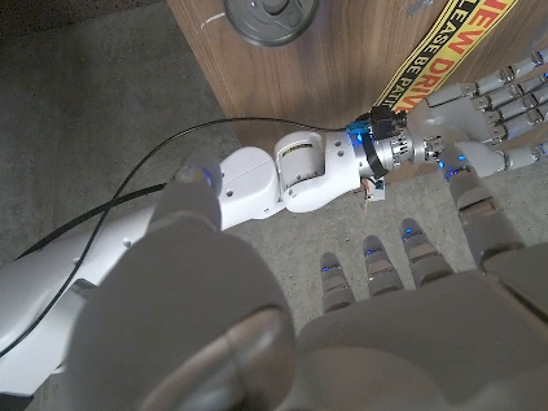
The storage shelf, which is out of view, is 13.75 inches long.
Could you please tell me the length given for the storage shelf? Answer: The storage shelf is given as 13.75 inches long.
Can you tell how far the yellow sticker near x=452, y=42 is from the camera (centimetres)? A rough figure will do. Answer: 37
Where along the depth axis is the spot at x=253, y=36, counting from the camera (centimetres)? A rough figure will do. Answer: 22
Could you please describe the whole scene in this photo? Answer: A white robot arm with a grey mechanical hand reaches across the view, with a black cable running along it. Large grey robotic fingers fill the foreground, several with small blue lights. Behind them are a speckled grey floor and a wood-look surface holding a round metallic object and a yellow, black and red sticker.
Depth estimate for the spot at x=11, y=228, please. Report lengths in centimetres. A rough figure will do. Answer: 94
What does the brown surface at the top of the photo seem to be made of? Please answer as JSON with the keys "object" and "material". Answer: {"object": "brown surface", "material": "wood or wood-look laminate"}
